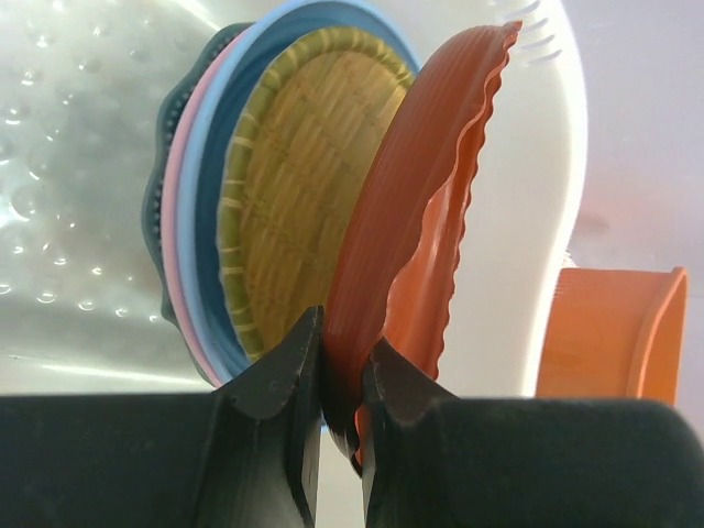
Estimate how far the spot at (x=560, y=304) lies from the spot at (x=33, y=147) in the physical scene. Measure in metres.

approximately 0.514 m

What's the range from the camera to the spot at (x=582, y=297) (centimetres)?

approximately 50.3 cm

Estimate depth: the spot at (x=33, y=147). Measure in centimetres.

approximately 19.2 cm

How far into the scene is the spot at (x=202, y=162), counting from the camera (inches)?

approximately 5.5 in

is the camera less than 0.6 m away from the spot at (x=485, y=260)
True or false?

true

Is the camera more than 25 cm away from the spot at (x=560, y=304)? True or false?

true

